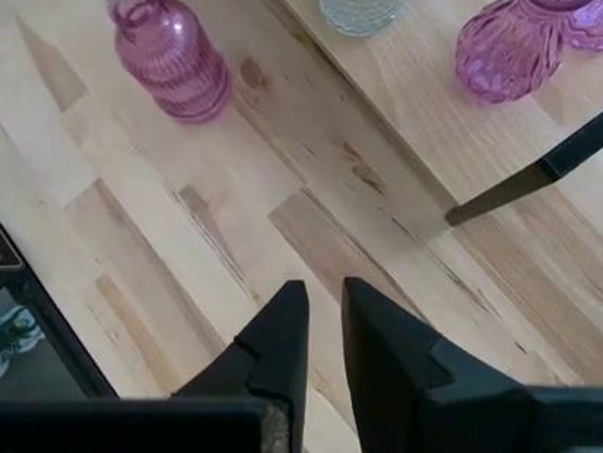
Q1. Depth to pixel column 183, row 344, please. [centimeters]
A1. 37.4 centimeters.

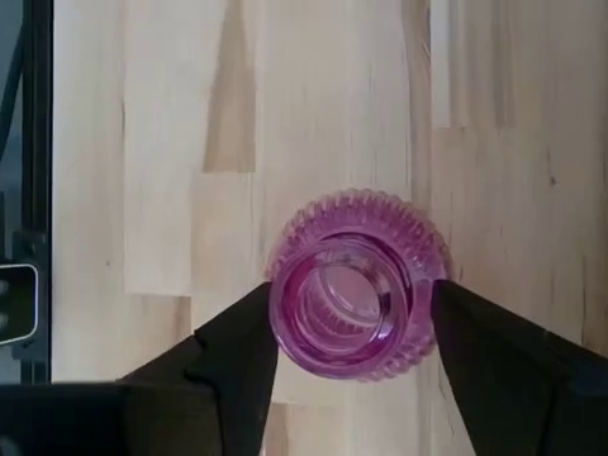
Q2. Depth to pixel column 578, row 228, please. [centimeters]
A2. 18.6 centimeters.

